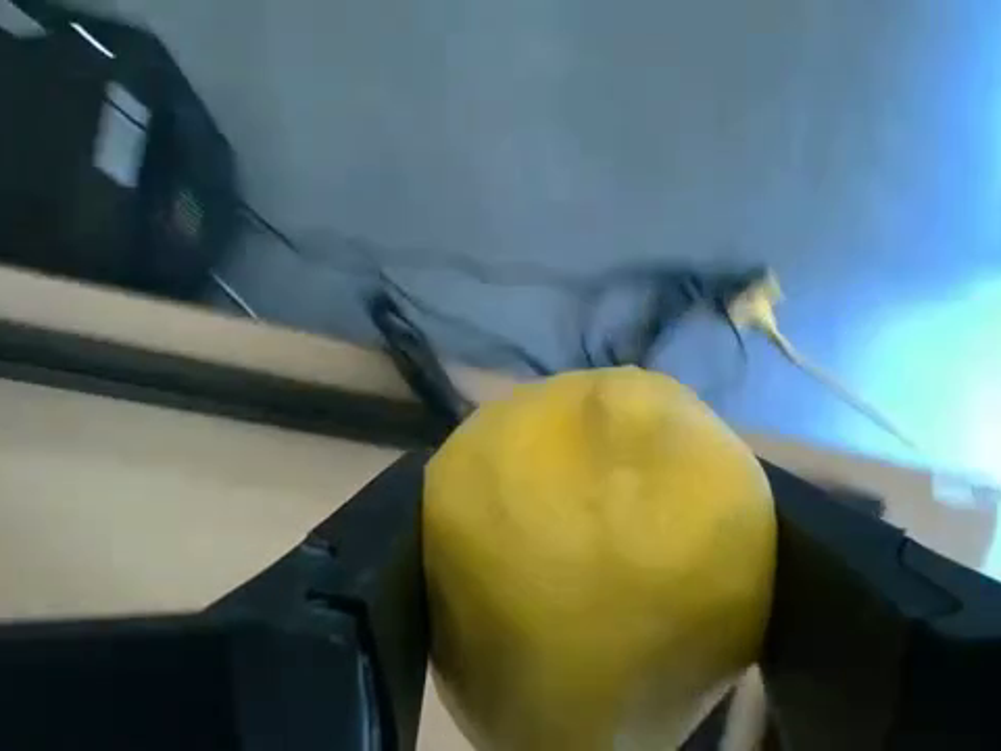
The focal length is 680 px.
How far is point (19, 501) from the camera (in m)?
0.27
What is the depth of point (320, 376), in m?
0.29
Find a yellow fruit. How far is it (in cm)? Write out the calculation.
Position in the image: (603, 522)
Edge pixels: (426, 559), (774, 559)
Span in the image = 774 - 426 = 348 px
Actual span ≈ 4.2 cm
Distance = focal length · actual span / span in the image = 680 · 4.2 / 348 = 8.2 cm
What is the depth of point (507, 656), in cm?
7.7
